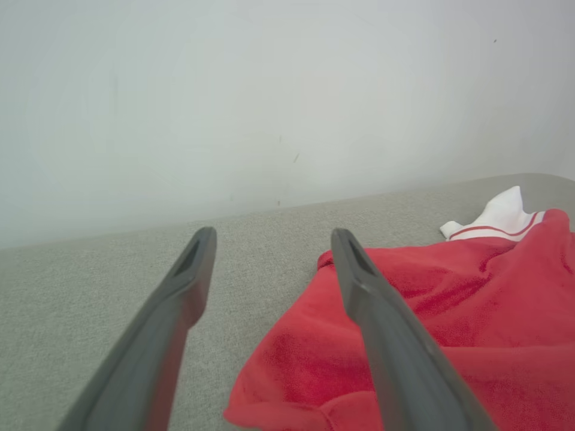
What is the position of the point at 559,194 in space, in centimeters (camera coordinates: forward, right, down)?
(53.2, 47.6, -3.6)

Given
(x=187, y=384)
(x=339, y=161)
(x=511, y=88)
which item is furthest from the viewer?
(x=511, y=88)

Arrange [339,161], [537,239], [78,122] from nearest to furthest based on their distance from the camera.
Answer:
[537,239] → [78,122] → [339,161]

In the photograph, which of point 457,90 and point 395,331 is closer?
point 395,331

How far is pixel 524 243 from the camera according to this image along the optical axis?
320 mm

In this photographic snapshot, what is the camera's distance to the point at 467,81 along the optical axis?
58.0 cm

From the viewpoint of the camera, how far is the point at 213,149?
457 mm

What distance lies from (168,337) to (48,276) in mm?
257

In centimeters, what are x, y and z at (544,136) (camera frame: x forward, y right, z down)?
(74.0, 62.3, -19.3)

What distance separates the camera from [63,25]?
0.318 m

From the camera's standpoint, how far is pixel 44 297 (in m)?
0.217

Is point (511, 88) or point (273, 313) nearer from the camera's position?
point (273, 313)

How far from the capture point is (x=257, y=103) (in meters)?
0.451

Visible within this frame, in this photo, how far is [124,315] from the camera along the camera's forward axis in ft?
0.686

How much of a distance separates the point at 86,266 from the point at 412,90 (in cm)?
57.3

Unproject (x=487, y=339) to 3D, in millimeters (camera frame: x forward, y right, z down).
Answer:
(226, 152, 95)

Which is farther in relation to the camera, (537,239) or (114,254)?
(537,239)

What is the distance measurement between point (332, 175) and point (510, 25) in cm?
42.4

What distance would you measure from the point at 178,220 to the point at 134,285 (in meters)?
0.264

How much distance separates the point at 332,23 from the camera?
43.8cm

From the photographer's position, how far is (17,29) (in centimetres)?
30.2

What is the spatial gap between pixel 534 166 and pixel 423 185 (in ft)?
1.177

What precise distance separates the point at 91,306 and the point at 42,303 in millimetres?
41
